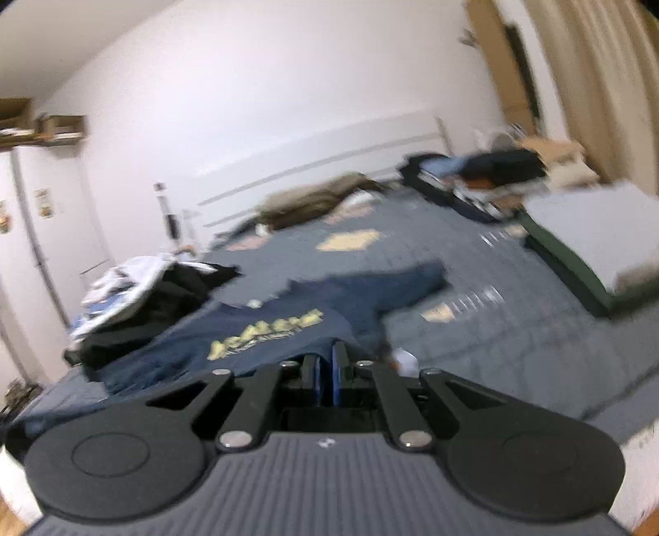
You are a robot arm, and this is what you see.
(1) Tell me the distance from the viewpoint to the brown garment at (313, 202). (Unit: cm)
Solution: Around 162.6 centimeters
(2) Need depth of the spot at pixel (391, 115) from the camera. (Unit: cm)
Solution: Around 175.3 centimeters
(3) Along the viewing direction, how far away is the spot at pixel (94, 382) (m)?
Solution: Around 0.537 meters
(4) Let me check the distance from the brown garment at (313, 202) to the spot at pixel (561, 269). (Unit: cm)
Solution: Around 136.6 centimeters
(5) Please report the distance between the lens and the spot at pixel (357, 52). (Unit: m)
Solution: Around 1.636 meters
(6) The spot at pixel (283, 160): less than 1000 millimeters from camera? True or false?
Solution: False
